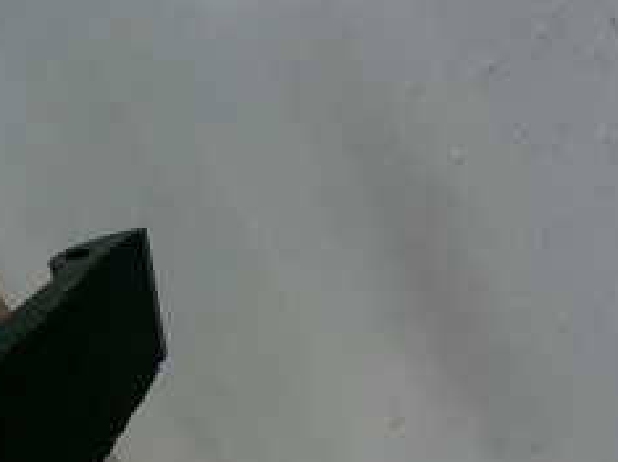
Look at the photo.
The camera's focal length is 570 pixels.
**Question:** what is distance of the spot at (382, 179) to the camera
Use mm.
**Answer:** 201 mm

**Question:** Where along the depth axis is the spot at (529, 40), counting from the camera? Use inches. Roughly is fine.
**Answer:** 7 in

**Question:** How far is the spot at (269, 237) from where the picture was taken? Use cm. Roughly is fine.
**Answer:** 21 cm

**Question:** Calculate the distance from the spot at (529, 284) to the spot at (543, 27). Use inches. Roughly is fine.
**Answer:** 4 in

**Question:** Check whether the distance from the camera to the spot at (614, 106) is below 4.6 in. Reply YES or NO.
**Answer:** NO

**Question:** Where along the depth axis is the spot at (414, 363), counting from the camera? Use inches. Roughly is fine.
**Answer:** 8 in

